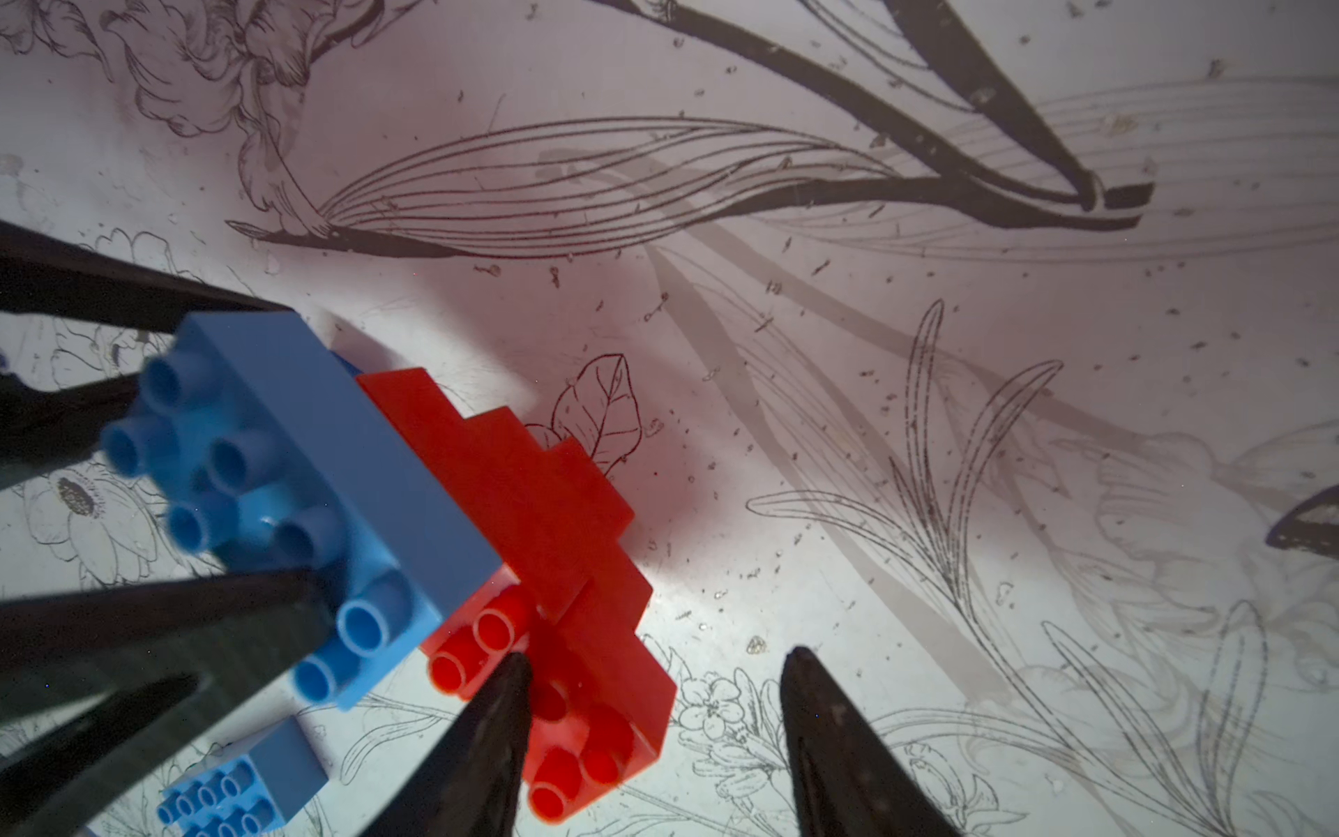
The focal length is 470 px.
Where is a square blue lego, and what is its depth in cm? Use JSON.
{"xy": [290, 478], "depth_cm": 7.7}
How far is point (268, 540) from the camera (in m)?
0.077
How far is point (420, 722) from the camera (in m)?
0.187
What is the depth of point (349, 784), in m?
0.202
